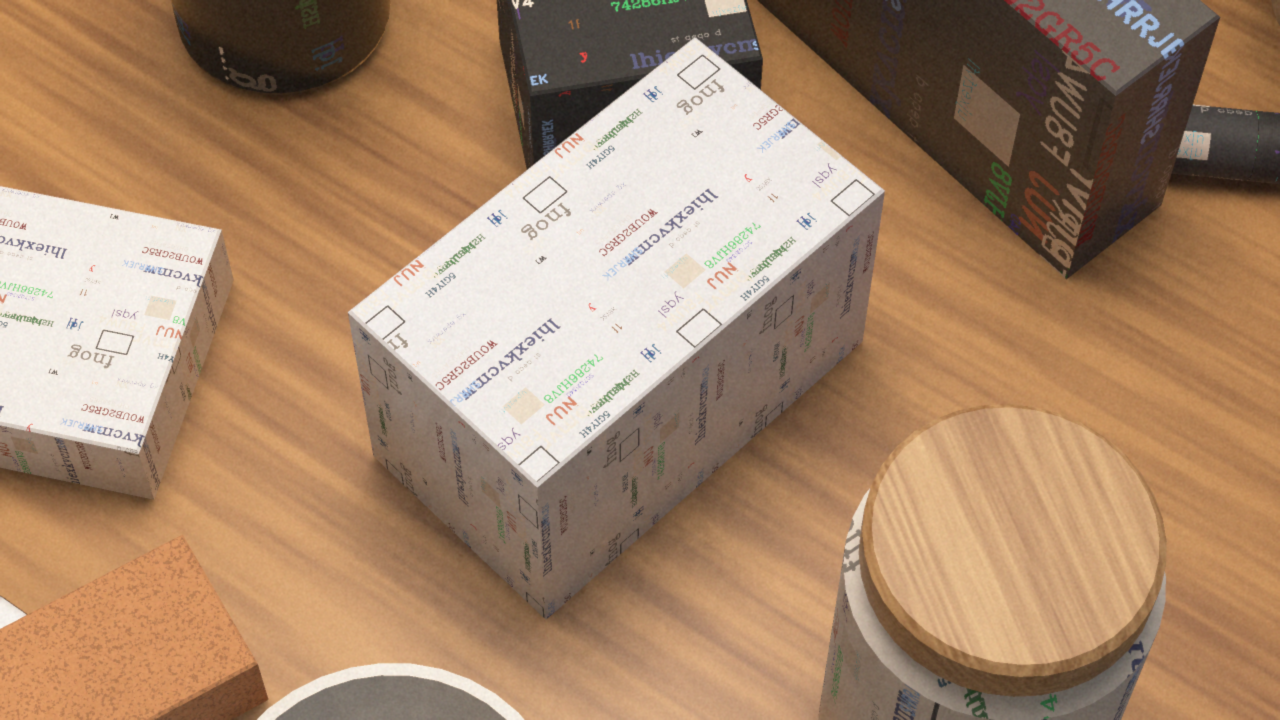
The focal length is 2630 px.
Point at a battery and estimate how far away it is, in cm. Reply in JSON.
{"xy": [1230, 145], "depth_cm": 77.1}
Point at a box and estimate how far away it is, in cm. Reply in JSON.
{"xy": [617, 323], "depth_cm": 66.9}
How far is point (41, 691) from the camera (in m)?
0.675
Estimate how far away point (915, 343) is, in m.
0.758
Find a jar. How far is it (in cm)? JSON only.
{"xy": [997, 576], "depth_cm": 58.3}
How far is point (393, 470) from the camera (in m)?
0.732
